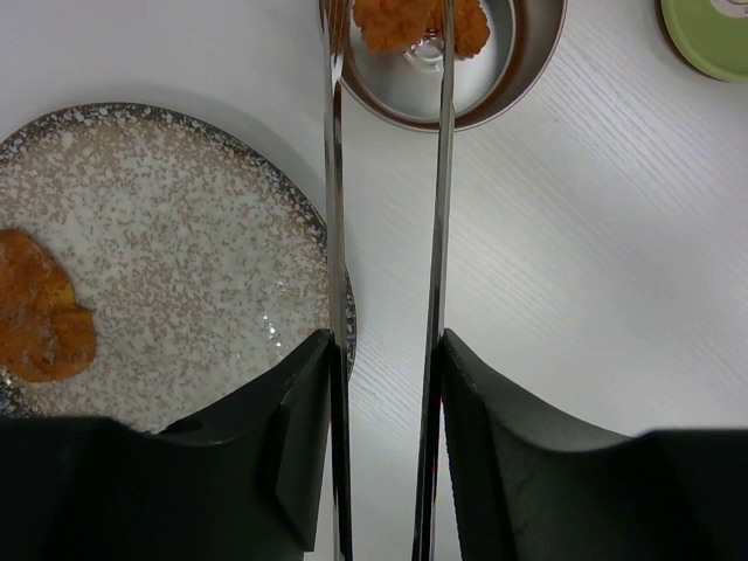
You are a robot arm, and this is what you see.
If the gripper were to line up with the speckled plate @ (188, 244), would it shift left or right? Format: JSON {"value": "left"}
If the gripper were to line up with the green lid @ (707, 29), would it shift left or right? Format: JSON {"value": "right"}
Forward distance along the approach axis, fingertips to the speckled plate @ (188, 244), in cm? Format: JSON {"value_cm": 12.8}
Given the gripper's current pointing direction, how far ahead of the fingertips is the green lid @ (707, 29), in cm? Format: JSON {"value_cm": 19.0}
